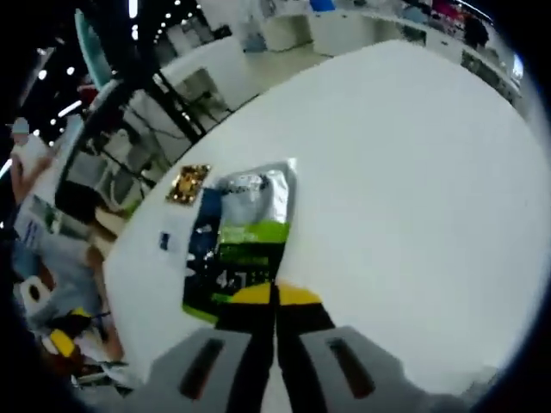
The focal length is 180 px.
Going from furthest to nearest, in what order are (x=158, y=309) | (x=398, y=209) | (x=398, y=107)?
(x=398, y=107) > (x=158, y=309) > (x=398, y=209)

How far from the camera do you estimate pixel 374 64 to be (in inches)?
10.02

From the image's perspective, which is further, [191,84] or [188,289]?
[191,84]

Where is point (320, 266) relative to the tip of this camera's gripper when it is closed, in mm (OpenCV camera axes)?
(24, -6, 8)

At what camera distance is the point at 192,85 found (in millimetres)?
1195

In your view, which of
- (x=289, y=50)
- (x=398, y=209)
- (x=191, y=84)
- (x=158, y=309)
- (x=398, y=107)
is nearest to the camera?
(x=398, y=209)

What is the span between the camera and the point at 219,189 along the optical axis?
189mm

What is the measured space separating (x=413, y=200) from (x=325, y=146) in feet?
0.357

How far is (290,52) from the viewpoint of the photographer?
2230 mm

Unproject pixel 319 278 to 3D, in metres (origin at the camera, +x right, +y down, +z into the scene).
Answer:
(0.034, 0.058, 0.132)

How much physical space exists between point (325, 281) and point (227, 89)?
1799 mm

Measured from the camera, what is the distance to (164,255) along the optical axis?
0.186 meters

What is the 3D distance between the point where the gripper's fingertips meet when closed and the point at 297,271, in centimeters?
1.3

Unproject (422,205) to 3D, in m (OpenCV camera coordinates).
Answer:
(0.135, 0.000, 0.128)

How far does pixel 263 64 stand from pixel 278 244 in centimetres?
307.5

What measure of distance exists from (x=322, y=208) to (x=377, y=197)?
0.053 meters

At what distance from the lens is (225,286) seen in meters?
0.143

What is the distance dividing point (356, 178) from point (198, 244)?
171mm

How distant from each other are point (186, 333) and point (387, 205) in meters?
0.235

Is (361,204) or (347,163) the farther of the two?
(347,163)

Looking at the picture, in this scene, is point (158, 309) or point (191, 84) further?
point (191, 84)

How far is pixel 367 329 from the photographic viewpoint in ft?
0.331

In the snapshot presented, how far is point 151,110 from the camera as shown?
3.367 ft

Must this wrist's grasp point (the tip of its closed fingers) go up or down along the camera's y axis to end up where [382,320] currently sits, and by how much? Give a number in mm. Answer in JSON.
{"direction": "down", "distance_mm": 34}

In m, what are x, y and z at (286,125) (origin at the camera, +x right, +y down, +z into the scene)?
(0.012, -0.104, 0.219)

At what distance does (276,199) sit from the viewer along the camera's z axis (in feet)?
0.526

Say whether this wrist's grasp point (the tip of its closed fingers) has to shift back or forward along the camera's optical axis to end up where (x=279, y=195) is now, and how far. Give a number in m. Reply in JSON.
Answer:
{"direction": "forward", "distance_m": 0.034}
